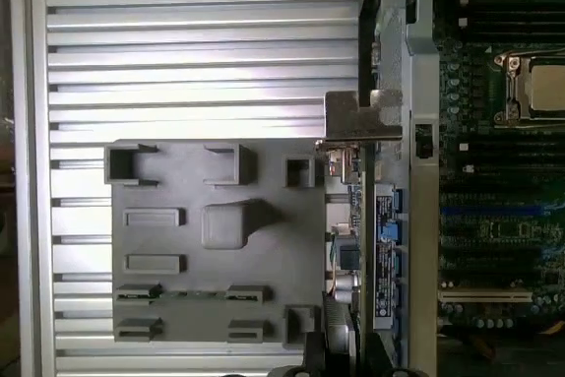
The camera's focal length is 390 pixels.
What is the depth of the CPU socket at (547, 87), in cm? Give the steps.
Physical span ≈ 7.2 cm
Edge pixels: (547, 50), (547, 126)
Span in pixels = 126 - 50 = 76 px
Distance from the camera = focal length * physical span / span in pixels = 390 * 7.2 / 76 = 36.9 cm
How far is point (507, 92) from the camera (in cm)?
36.2
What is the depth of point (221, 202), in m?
0.39
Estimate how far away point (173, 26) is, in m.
0.40
